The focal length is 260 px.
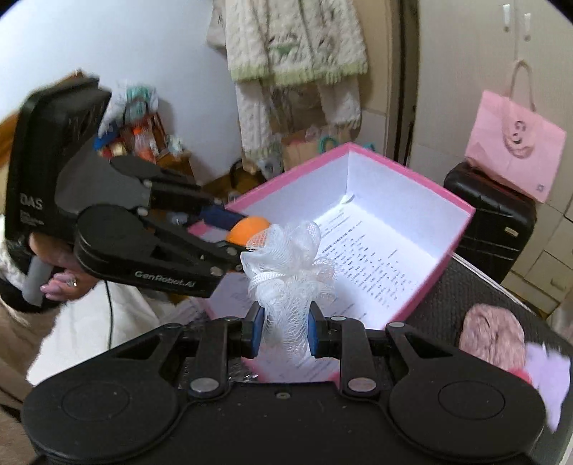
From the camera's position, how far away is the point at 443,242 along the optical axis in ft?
0.997

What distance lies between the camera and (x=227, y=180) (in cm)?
165.9

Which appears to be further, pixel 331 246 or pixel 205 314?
pixel 331 246

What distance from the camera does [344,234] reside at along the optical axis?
1.289 ft

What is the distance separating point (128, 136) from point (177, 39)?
577 millimetres

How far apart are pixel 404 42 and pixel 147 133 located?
1039 millimetres

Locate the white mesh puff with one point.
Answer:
[286,271]

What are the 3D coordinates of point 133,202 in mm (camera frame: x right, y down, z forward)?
(-98, -30, 155)

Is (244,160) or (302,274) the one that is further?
(244,160)

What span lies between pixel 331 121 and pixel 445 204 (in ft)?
3.342

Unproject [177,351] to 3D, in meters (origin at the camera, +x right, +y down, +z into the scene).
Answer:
(-0.033, 0.033, 0.076)

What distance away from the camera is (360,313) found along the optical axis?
0.306 m

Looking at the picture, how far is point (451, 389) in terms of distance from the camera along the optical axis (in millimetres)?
47

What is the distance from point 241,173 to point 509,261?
1532mm

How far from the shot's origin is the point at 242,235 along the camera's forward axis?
0.202 m

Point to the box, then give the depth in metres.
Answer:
(376, 229), 0.390 metres

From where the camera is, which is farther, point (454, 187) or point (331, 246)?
point (454, 187)

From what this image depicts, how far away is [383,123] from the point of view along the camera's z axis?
108.0 centimetres

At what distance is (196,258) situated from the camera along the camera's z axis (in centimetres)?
15.6
